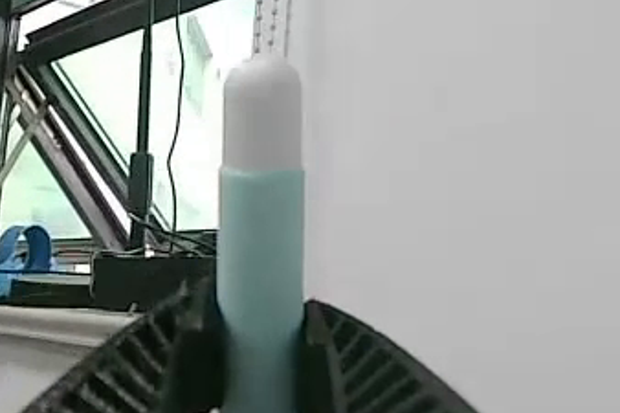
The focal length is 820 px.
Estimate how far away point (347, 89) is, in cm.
61.5
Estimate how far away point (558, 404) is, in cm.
48.0
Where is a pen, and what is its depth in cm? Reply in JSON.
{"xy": [259, 234], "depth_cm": 11.8}
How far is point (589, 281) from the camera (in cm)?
47.7
